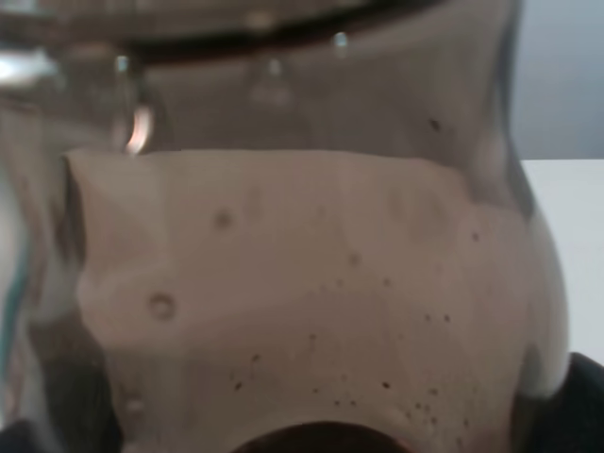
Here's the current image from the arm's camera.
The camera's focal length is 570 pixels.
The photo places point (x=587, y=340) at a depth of 28.4 centimetres.
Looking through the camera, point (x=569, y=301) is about 30.3 centimetres away.
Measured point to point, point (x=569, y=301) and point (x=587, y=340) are 2.5 centimetres apart.
